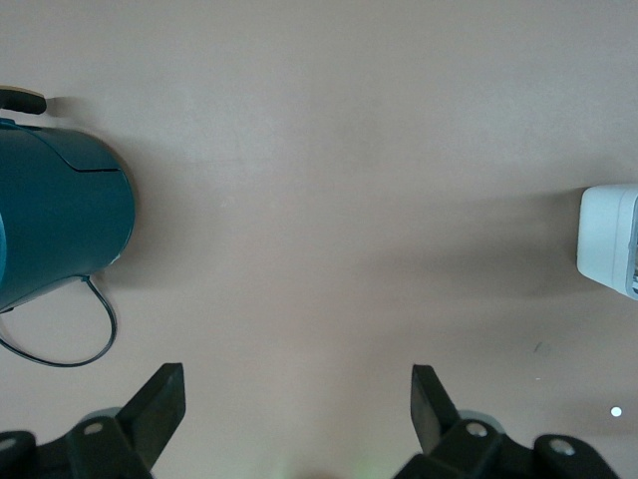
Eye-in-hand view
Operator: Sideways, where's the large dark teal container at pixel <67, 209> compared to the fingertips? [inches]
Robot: left 11.7 in
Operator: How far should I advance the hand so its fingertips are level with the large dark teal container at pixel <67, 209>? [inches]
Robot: approximately 12.0 in
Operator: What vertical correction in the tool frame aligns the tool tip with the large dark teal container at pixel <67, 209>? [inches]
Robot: up 3.1 in
